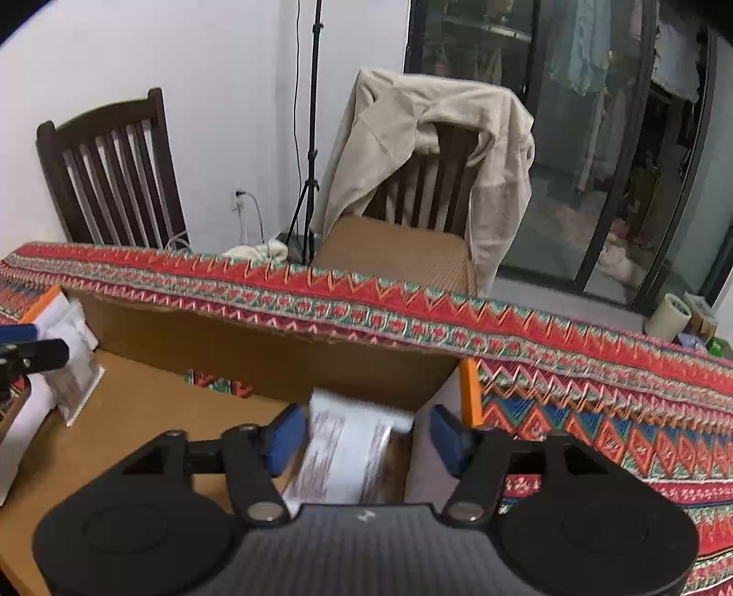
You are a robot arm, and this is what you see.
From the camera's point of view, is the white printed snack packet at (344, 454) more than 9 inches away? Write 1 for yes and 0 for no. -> 0
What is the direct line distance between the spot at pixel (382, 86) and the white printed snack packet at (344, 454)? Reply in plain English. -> Estimated: 35.0 inches.
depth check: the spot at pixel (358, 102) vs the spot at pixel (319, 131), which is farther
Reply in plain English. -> It would be the spot at pixel (319, 131).
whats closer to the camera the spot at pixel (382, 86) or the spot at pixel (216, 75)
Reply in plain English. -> The spot at pixel (382, 86), it seems.
